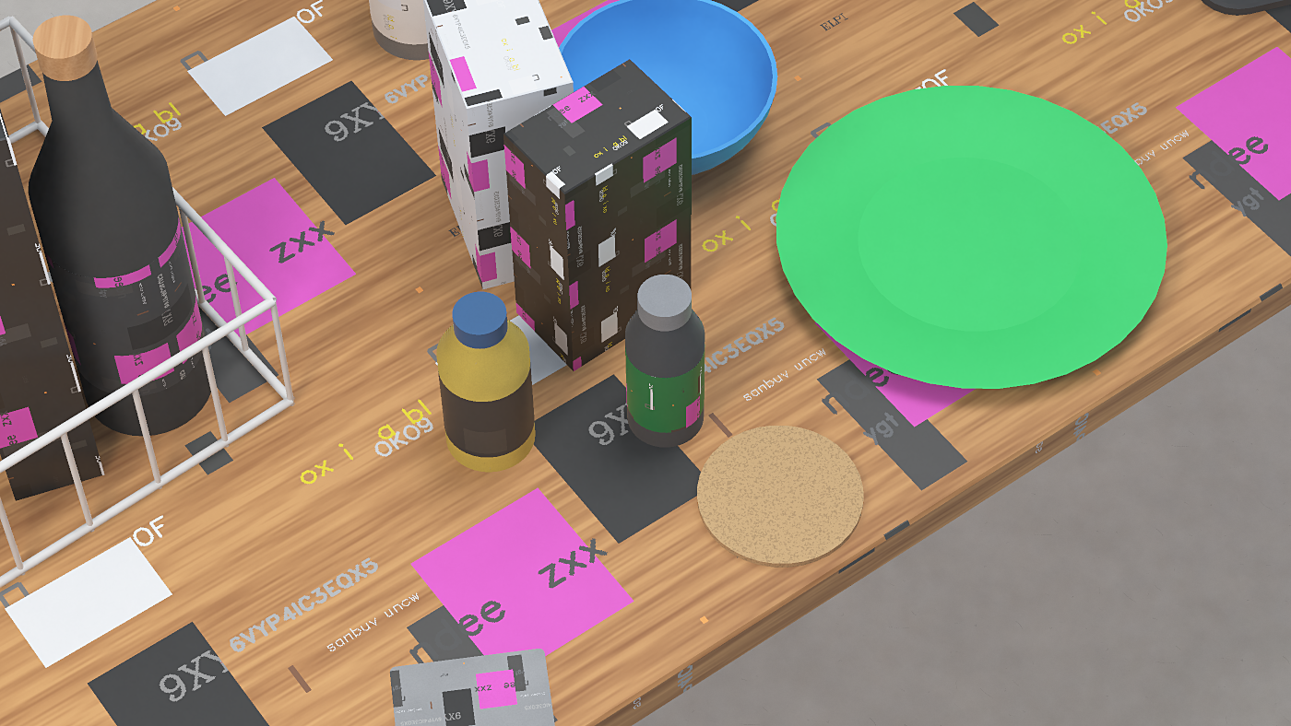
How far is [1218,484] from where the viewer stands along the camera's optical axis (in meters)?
2.70

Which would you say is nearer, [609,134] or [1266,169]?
[609,134]

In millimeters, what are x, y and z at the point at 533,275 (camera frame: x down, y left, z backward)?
(-51, 65, -1701)

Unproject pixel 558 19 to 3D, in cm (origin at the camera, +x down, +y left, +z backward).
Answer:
(-22.3, 5.7, -190.0)

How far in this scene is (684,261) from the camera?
1.73 meters

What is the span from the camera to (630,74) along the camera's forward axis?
5.409 ft

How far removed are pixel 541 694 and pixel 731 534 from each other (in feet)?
0.48

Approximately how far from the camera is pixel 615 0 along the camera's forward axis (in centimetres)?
190.9

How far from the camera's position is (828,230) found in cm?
178.0

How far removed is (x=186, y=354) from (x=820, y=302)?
0.38 metres

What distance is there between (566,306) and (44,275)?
1.010 feet

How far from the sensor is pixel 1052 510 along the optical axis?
8.800 ft

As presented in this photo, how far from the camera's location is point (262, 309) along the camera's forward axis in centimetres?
163.4

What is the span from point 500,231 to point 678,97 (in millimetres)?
188

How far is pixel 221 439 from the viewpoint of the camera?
1.70 meters

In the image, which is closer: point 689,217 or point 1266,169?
point 689,217

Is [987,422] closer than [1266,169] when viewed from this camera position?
Yes
